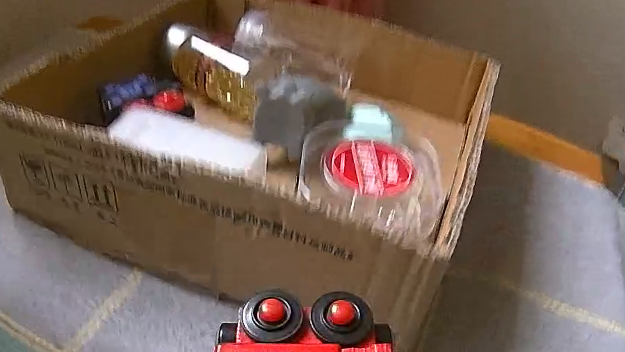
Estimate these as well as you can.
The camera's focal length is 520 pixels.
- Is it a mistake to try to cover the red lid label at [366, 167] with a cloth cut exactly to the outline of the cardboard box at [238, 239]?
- No.
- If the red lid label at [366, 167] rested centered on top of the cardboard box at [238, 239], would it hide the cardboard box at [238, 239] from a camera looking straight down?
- No.
